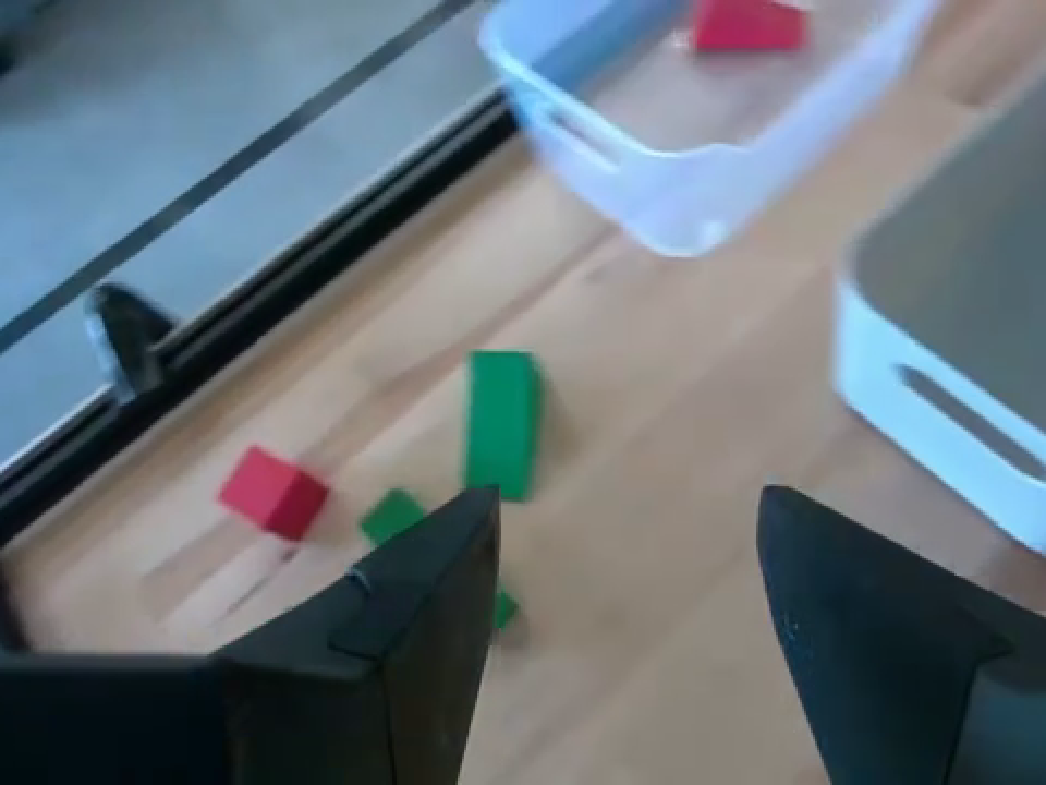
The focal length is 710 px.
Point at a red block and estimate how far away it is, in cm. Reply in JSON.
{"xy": [273, 493], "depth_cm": 30.5}
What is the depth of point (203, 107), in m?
1.850
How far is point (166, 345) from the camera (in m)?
0.359
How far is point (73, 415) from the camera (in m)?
0.358
